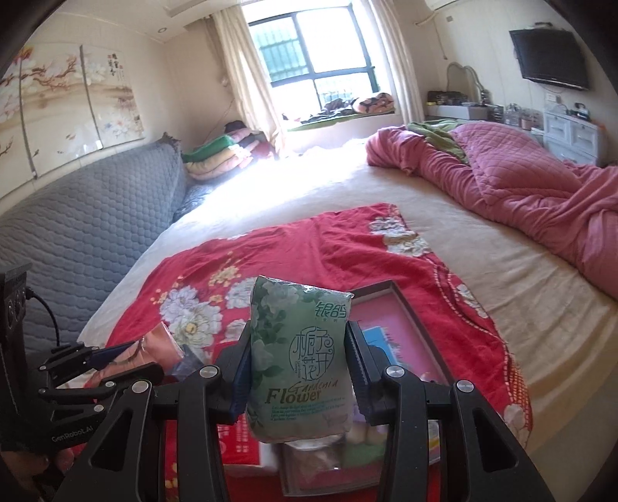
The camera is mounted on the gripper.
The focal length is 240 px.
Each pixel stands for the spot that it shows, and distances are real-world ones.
The distance of point (429, 97) from point (227, 109) is about 2.57 m.
The depth at point (227, 109) is 2.28 m.
Point (315, 155) is at a depth of 1.65 m.
